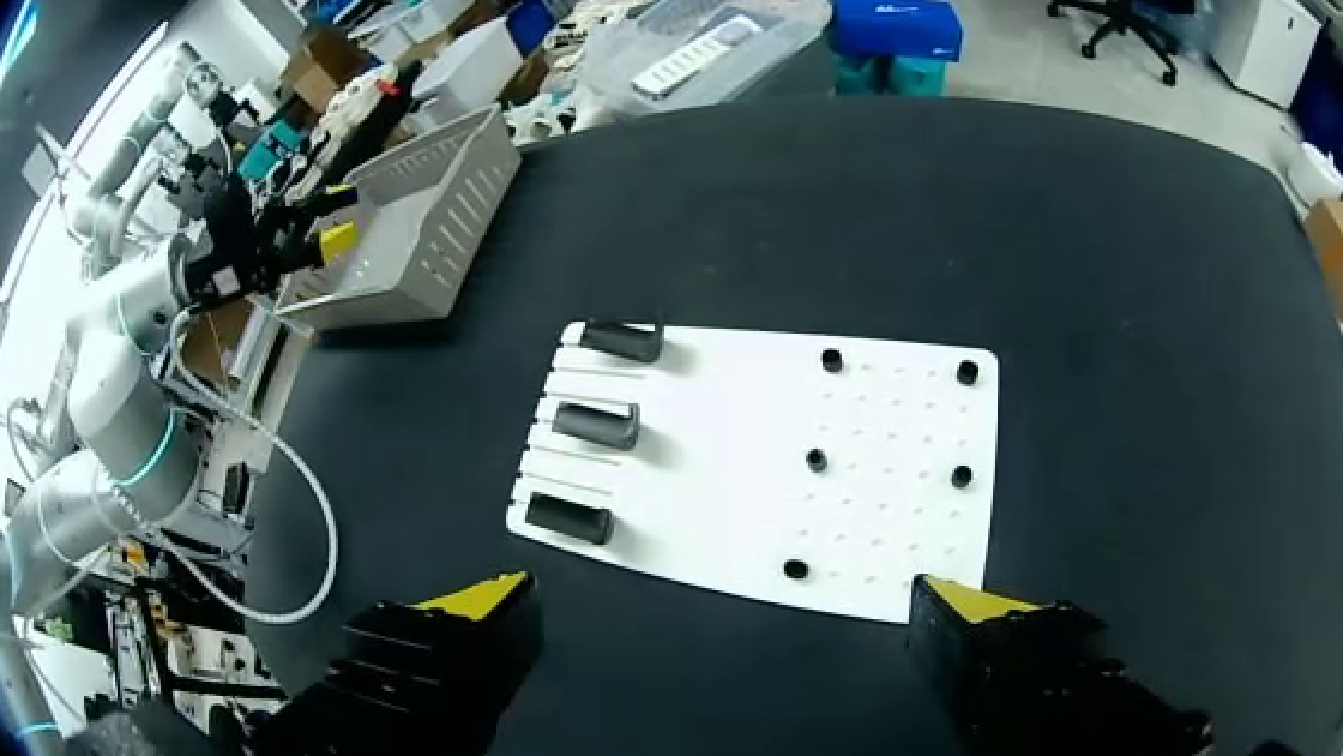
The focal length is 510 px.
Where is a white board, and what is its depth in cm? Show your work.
Location: (713, 500)
Edges: (742, 595), (765, 335)
Apparent size = √((765 - 742)² + (595 - 335)²) = 261 px
True size ≈ 15.7 cm
Distance = focal length · true size / apparent size = 510 · 15.7 / 261 = 30.7 cm
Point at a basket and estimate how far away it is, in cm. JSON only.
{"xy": [399, 212], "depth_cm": 56.8}
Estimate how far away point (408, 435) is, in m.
0.392
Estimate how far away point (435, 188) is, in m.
0.556
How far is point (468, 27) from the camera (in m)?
1.911
